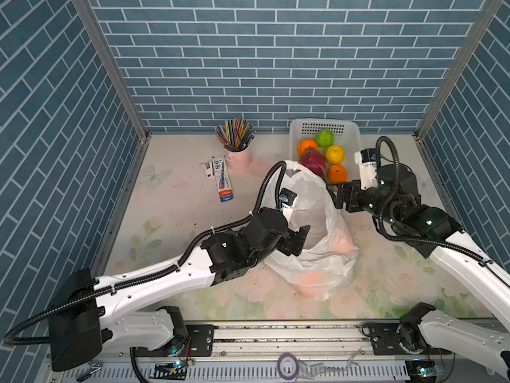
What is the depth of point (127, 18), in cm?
90.2
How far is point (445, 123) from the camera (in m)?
1.11
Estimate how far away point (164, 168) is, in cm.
111.3
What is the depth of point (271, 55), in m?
1.00
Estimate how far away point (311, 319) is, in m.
0.79
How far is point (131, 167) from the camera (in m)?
1.18
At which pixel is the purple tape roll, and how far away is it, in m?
(284, 355), 0.739 m
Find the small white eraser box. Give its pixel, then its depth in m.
(207, 170), 1.080 m
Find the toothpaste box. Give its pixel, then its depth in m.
(222, 175), 1.079 m
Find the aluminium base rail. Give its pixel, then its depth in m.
(323, 359), 0.729 m
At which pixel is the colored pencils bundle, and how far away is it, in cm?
(235, 134), 105.5 cm
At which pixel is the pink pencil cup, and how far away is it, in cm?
(239, 161), 105.0 cm
